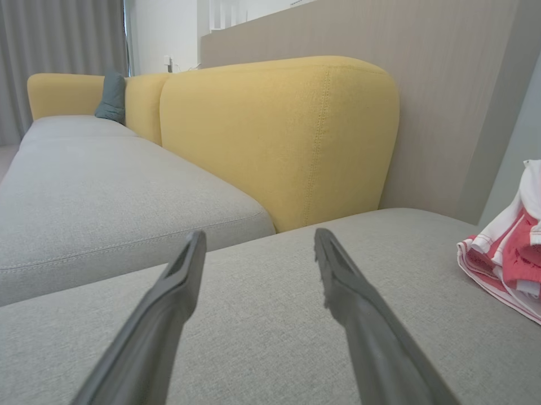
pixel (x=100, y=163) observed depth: 767mm.
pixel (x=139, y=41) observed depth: 2640mm.
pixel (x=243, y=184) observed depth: 799mm.
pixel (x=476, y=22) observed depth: 595mm.
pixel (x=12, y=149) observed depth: 2450mm.
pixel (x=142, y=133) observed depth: 1669mm.
